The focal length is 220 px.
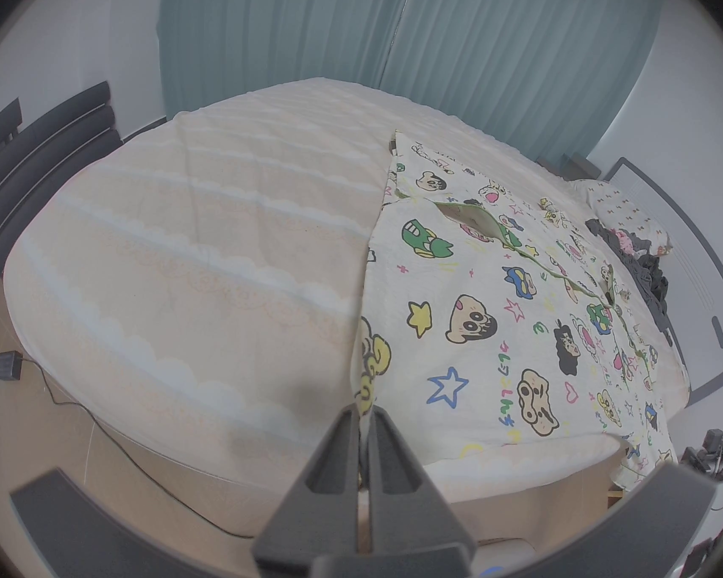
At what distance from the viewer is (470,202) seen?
0.23 metres

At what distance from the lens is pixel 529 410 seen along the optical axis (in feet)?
0.35

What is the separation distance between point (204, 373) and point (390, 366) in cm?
9.8

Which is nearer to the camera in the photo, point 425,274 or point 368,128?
point 425,274

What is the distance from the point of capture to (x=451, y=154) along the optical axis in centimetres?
42.1

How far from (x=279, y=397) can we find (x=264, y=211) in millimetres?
146

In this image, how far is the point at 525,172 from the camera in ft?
1.91

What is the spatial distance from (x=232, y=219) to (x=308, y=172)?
0.362 ft

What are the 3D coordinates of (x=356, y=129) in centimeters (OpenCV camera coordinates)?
(-1.0, -29.7, 35.7)

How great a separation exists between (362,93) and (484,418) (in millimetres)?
1056

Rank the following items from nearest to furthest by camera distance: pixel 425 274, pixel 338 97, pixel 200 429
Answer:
1. pixel 200 429
2. pixel 425 274
3. pixel 338 97

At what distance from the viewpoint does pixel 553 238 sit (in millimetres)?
308

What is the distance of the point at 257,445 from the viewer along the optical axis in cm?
8.9

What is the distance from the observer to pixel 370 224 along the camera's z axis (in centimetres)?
18.9

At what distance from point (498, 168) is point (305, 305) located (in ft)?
2.15

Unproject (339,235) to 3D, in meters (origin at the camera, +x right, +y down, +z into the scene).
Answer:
(-0.018, -0.043, 0.172)

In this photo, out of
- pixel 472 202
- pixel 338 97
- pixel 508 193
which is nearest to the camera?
pixel 472 202

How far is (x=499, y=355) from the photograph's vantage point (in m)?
0.12

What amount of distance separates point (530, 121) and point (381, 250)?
6.092 ft

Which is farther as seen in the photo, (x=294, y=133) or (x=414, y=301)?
(x=294, y=133)

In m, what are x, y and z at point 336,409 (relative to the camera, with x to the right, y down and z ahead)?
(-0.013, 0.062, 0.103)

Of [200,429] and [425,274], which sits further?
[425,274]

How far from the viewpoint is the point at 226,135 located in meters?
0.25
